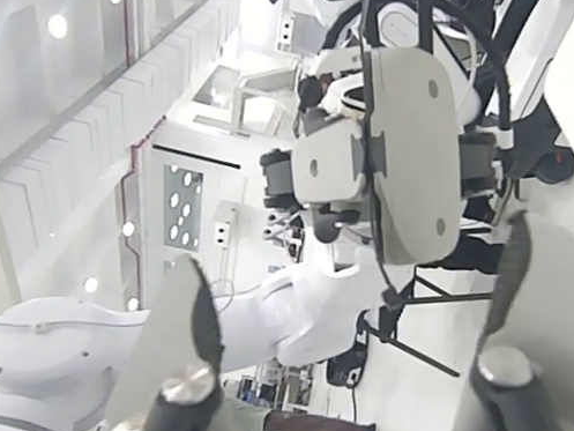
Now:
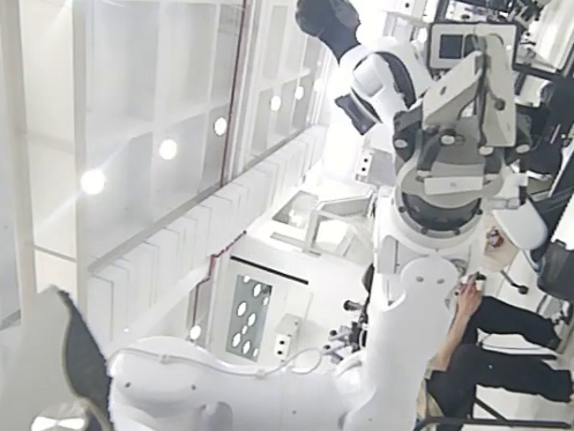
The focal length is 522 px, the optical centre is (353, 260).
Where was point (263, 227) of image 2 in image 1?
[184, 110]
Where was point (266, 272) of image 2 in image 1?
[194, 159]
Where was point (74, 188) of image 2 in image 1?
out of view
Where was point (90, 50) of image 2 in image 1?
out of view
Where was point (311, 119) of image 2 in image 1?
out of view
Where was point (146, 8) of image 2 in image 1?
out of view
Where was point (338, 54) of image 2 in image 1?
out of view
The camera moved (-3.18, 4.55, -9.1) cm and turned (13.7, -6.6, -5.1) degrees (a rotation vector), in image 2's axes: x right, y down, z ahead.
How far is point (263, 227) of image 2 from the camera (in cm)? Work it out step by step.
Same point in image 1: (184, 110)
Lens distortion: small
Corrected for the turn = (184, 110) rotated by (-13.7, 6.6, 5.1) degrees = (261, 230)
Parallax in y = 230 - 227 = 3 px, too small to triangulate
Depth by eye ~ 613.7 cm
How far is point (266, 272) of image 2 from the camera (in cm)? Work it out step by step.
Same point in image 1: (194, 159)
Lens distortion: small
Corrected for the turn = (194, 159) rotated by (-13.7, 6.6, 5.1) degrees = (264, 276)
Parallax in y = 276 - 272 = 4 px, too small to triangulate
Depth by eye ~ 598.1 cm
